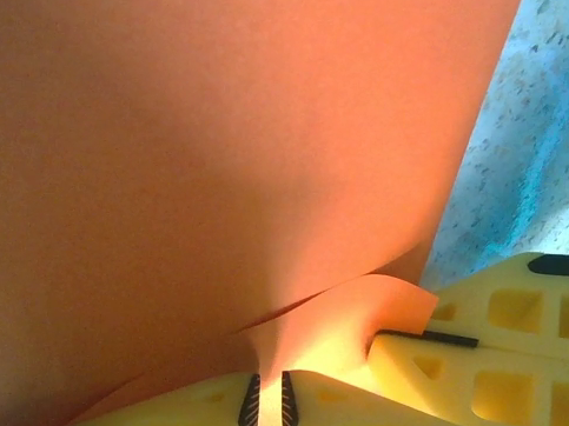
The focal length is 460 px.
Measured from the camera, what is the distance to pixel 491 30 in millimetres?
83

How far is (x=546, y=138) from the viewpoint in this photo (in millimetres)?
120

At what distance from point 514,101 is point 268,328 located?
0.072 metres

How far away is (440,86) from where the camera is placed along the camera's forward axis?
81 mm

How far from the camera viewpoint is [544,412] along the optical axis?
83 mm

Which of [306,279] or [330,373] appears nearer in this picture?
[306,279]

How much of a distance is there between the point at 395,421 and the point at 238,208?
39 millimetres

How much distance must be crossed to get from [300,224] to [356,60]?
0.027 m

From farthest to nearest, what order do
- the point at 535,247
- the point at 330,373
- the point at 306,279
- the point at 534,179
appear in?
the point at 535,247, the point at 534,179, the point at 330,373, the point at 306,279

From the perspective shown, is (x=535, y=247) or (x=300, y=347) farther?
(x=535, y=247)

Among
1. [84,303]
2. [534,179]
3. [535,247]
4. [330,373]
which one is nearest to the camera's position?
[84,303]

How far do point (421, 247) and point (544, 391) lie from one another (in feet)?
0.118

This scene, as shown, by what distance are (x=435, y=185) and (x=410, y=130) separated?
1.9 centimetres

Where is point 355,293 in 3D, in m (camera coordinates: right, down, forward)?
(0.015, 0.017, 0.096)

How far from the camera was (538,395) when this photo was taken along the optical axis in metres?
0.085

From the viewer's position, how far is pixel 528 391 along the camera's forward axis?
87 millimetres

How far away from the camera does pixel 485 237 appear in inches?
4.98

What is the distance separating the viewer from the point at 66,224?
0.174ft

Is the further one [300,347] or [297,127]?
[300,347]

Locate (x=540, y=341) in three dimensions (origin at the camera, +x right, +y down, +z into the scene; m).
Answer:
(0.050, 0.026, 0.092)

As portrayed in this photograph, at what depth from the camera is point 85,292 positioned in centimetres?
5.9

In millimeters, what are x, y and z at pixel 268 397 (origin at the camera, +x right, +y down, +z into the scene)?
(-4, 39, 96)
